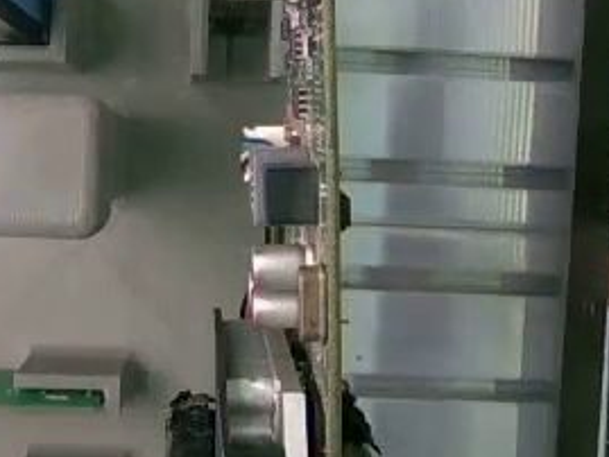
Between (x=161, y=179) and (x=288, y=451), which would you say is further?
(x=161, y=179)

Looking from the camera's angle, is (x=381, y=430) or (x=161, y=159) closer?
(x=161, y=159)

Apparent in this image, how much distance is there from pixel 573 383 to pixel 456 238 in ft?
0.211

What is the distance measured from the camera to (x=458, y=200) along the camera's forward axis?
0.329 m

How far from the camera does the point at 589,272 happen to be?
32.0cm

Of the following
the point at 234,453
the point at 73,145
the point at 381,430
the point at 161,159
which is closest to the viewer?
the point at 234,453

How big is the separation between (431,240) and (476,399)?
2.37 inches

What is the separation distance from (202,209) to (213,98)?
3.9cm

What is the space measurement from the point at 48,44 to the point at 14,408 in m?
0.118

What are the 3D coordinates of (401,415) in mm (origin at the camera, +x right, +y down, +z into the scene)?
(35, 67, 334)

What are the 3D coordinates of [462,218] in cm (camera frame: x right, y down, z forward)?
(5.7, -0.4, 33.0)

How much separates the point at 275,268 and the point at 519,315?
0.689ft

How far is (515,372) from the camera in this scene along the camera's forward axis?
1.103 ft

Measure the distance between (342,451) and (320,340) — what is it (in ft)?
0.053

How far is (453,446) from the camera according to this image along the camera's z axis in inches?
13.24

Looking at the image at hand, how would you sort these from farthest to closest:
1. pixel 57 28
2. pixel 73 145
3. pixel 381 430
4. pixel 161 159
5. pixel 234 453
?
1. pixel 381 430
2. pixel 161 159
3. pixel 57 28
4. pixel 73 145
5. pixel 234 453

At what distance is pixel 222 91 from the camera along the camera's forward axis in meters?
0.310

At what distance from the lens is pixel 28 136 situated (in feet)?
0.555

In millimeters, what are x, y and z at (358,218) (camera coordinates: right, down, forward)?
(19, -4, 326)

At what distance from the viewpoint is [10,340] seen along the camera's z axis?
0.310 meters

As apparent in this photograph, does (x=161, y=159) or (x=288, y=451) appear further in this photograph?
(x=161, y=159)

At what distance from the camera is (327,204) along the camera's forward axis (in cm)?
12.9

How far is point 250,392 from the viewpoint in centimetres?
12.5
